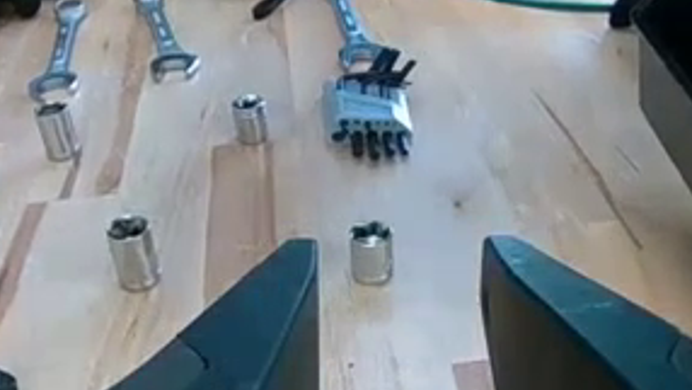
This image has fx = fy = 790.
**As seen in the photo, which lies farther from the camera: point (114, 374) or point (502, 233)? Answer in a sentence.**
Of the two, point (114, 374) and point (502, 233), the farther is point (502, 233).

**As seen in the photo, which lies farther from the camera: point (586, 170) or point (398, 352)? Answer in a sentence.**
Of the two, point (586, 170) and point (398, 352), the farther is point (586, 170).

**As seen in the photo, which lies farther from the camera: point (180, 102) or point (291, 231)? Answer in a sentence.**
Of the two, point (180, 102) and point (291, 231), the farther is point (180, 102).

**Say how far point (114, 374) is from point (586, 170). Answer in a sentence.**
The actual distance between point (114, 374) and point (586, 170) is close to 22.6 cm.

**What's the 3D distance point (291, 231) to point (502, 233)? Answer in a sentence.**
The direct distance between point (291, 231) and point (502, 233) works out to 9.0 cm.

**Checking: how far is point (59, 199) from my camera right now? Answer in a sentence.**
In camera coordinates, point (59, 199) has a depth of 37.0 cm.

